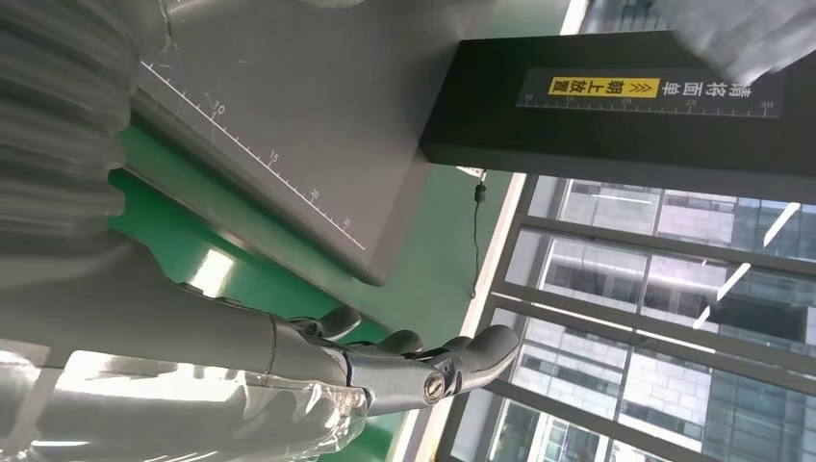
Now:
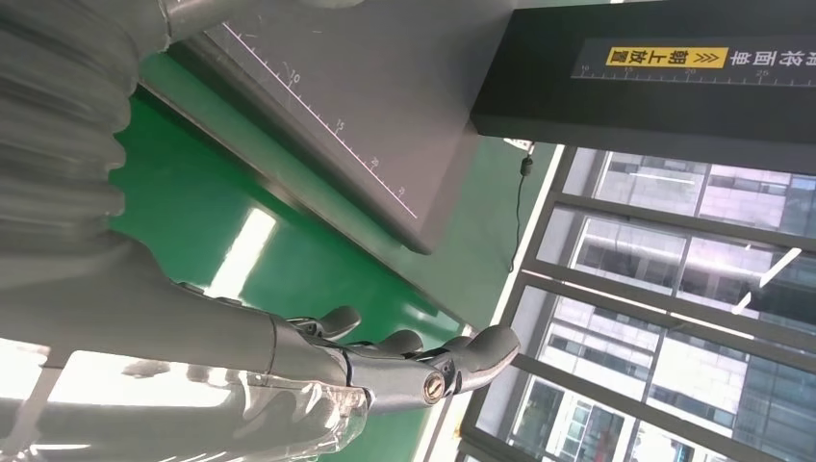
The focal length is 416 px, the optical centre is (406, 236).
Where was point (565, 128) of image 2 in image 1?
[512, 156]
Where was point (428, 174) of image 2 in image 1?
[376, 204]
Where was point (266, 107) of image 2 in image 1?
[187, 140]
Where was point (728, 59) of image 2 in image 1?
[660, 89]
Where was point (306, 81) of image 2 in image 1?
[232, 112]
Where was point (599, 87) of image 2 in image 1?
[542, 115]
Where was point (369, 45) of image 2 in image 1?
[304, 76]
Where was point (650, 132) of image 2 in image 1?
[591, 159]
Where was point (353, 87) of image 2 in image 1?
[288, 118]
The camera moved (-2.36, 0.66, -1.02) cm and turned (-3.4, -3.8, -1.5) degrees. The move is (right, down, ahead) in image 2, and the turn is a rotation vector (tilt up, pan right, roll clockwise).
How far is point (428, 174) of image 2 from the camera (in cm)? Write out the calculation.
In image 1: (376, 204)
Lens distortion: small
With the camera's turn undone = (376, 204) rotated by (3.4, 3.8, 1.5) degrees = (405, 179)
Disparity in x = 405 − 428 = -23 px
Pixels from centre = 405 − 406 = -1 px
Depth = (focal length × move right − pixels from centre × move ahead) ÷ disparity = (416 × (-2.36) − (-1) × (-1.02)) ÷ (-23) = (-981.76 − 1.02) ÷ (-23) = -982.78 ÷ (-23) = 42.7 cm
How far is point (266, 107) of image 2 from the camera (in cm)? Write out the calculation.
In image 1: (187, 140)
Lens distortion: small
With the camera's turn undone = (187, 140) rotated by (3.4, 3.8, 1.5) degrees = (221, 112)
Disparity in x = 221 − 266 = -45 px
Pixels from centre = 221 − 406 = -185 px
Depth = (focal length × move right − pixels from centre × move ahead) ÷ disparity = (416 × (-2.36) − (-185) × (-1.02)) ÷ (-45) = (-981.76 − 188.7) ÷ (-45) = -1170.46 ÷ (-45) = 26.0 cm
